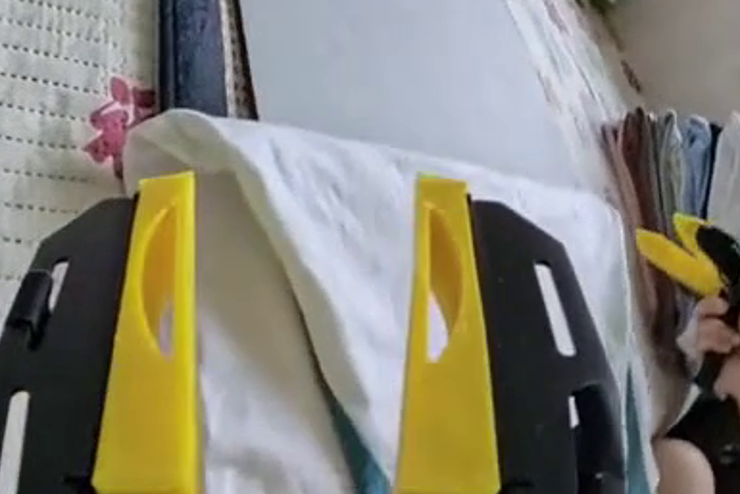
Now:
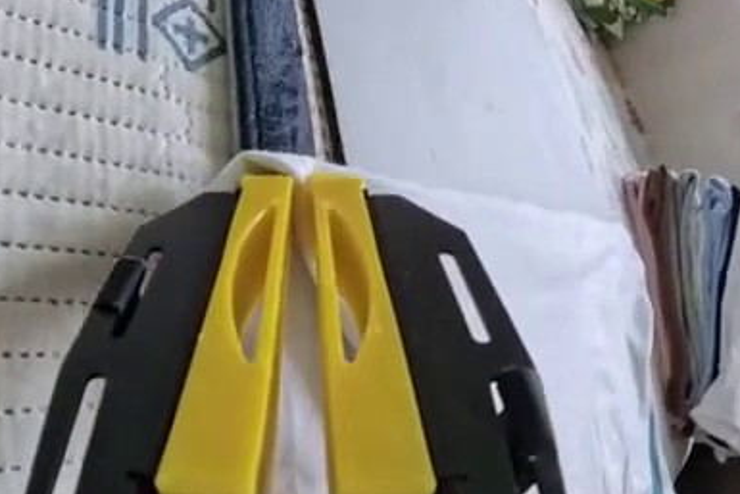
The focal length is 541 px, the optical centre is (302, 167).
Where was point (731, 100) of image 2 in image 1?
[727, 55]
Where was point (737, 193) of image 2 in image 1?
[714, 129]
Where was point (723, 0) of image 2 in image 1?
out of view
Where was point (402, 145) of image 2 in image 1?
[304, 41]
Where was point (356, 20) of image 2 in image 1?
out of view
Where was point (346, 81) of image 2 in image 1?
out of view
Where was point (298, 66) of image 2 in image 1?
out of view
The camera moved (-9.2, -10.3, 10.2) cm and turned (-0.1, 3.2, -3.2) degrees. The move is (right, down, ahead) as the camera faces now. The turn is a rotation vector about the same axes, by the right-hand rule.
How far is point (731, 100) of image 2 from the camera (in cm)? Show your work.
Match in image 1: (727, 55)
Lens distortion: too large to triangulate
Depth by eye ≈ 194.9 cm
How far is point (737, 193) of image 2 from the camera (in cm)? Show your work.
Match in image 1: (714, 129)
Lens distortion: too large to triangulate
Depth by eye ≈ 107.9 cm
